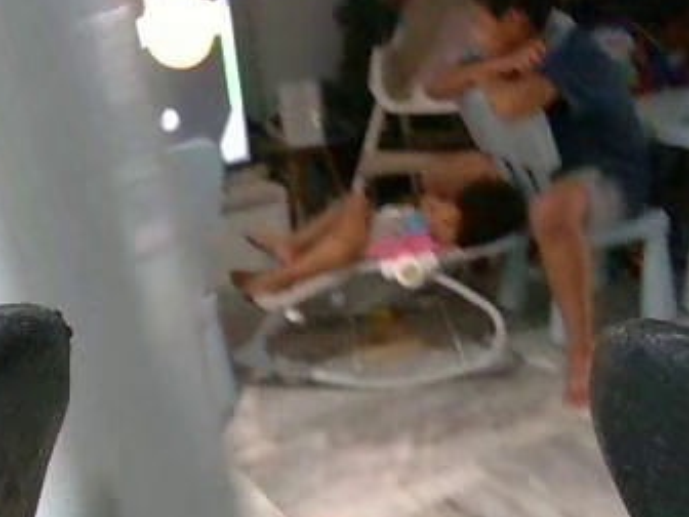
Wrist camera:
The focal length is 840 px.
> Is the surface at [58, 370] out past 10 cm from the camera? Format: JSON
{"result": false}
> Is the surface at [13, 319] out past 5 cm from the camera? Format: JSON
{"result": true}
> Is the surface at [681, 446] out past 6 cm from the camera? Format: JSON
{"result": true}
